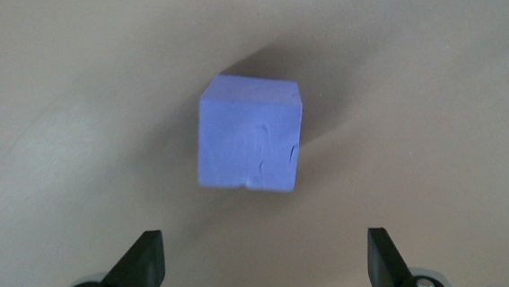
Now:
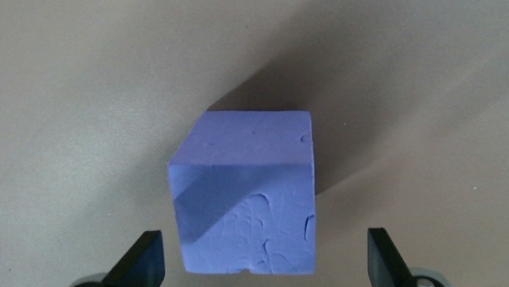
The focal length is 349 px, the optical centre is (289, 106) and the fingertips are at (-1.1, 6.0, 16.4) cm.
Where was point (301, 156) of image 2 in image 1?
[294, 102]
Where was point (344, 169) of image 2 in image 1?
[319, 128]
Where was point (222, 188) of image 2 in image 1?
[236, 119]
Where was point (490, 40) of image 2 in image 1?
[427, 44]
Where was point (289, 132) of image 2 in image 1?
[283, 91]
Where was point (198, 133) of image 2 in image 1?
[217, 86]
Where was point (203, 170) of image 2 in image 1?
[224, 104]
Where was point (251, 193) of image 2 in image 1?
[257, 124]
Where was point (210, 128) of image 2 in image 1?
[225, 84]
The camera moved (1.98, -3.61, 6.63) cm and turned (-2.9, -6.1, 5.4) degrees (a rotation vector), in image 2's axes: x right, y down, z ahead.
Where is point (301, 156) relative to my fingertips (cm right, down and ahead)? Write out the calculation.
In image 1: (294, 102)
Lens distortion: small
With the camera's turn undone = (294, 102) rotated by (2.9, 6.1, -5.4) degrees = (330, 82)
Disparity in y = 82 − 156 = -74 px
Pixels from centre = 82 − 106 = -24 px
Depth = (focal length × move down − pixels from centre × move ahead) / disparity = (349 × (-3.61) − (-24) × 6.63) / (-74) = (-1259.89 − (-159.12)) / (-74) = -1100.77 / (-74) = 14.9 cm
Right of the camera = (x − centre x) × depth / focal length = (301 − 289) × 14.9 / 349 = 0.5 cm
Down from the camera = (y − centre y) × depth / focal length = (156 − 106) × 14.9 / 349 = 2.1 cm
From the fingertips = (right, down, depth) − fingertips = (0.5, 2.1, 14.9) − (-1.1, 6.0, 16.4) = (1.6, -3.9, -1.5) cm
If I closed now, would that point be between the fingertips? no
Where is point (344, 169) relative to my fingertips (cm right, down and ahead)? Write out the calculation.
In image 1: (319, 128)
Lens distortion: small
With the camera's turn undone = (319, 128) rotated by (2.9, 6.1, -5.4) degrees = (358, 106)
Disparity in y = 106 − 169 = -63 px
Pixels from centre = 106 − 106 = 0 px
Depth = (focal length × move down − pixels from centre × move ahead) / disparity = (349 × (-3.61) − 0 × 6.63) / (-63) = (-1259.89 − 0) / (-63) = -1259.89 / (-63) = 20.0 cm
Right of the camera = (x − centre x) × depth / focal length = (344 − 289) × 20.0 / 349 = 3.2 cm
Down from the camera = (y − centre y) × depth / focal length = (169 − 106) × 20.0 / 349 = 3.6 cm
From the fingertips = (right, down, depth) − fingertips = (3.2, 3.6, 20.0) − (-1.1, 6.0, 16.4) = (4.3, -2.4, 3.6) cm
If I closed now, would that point be between the fingertips? no
